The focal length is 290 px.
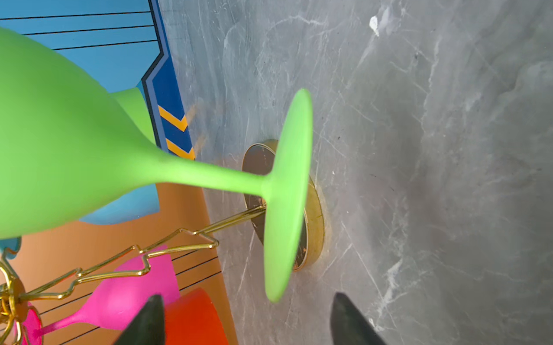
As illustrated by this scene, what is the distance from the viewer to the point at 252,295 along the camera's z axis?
582 millimetres

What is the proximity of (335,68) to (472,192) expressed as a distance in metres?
0.131

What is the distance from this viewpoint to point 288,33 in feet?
0.950

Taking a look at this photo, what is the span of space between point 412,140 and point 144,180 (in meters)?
0.177

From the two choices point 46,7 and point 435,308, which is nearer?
point 435,308

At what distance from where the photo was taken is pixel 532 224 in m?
0.168

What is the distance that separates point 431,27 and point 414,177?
93mm

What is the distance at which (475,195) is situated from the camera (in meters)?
0.187

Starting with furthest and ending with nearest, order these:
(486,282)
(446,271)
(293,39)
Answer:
(293,39), (446,271), (486,282)

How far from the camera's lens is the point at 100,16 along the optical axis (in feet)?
2.125

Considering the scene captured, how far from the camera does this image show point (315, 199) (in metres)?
0.318

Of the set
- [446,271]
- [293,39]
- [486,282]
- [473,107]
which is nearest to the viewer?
[473,107]

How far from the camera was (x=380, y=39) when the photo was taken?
0.207m

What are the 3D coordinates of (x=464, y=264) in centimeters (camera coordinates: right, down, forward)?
(11.9, 5.4, 20.6)

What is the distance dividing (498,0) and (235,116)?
34.6cm

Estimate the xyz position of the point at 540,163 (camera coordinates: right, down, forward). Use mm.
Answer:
(129, -5, 158)

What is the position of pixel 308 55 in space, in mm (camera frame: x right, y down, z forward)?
(29, -105, 273)

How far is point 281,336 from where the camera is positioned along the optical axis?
0.507 m

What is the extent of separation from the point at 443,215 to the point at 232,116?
329 millimetres

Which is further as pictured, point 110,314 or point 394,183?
point 110,314

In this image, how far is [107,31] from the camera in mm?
656

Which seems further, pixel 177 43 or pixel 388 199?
pixel 177 43

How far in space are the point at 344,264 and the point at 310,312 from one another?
0.122 m
